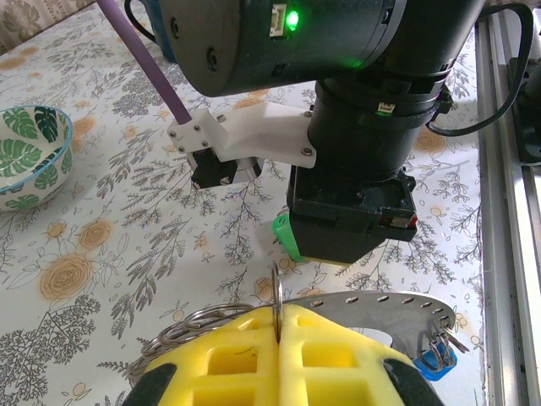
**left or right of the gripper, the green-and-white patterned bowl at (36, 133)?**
left

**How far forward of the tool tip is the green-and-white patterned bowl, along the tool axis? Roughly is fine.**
26 cm

